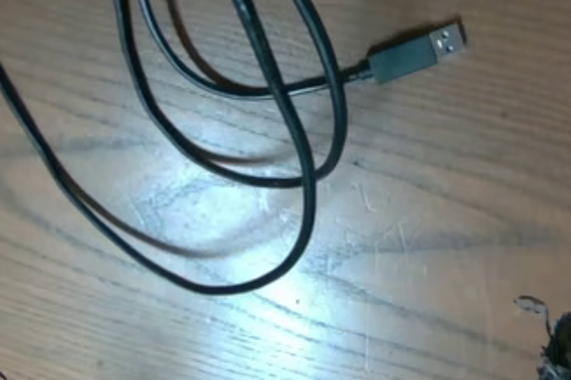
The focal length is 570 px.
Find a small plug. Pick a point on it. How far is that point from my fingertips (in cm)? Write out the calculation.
Where the fingertips would meet: pixel (245, 378), depth ~ 9.5 cm
Small plug: pixel (424, 49), depth ~ 24.2 cm
Ahead = object depth - fingertip depth = 24.2 - 9.5 = 14.7 cm
Right of the fingertips ~ 7.6 cm
Down from the fingertips ~ -8.6 cm
Total distance = sqrt(ahead**2 + right**2 + down**2) = sqrt(14.7**2 + 7.6**2 + (-8.6)**2) = 18.6 cm
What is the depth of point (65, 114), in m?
0.292
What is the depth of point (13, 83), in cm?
29.3
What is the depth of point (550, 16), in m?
0.233
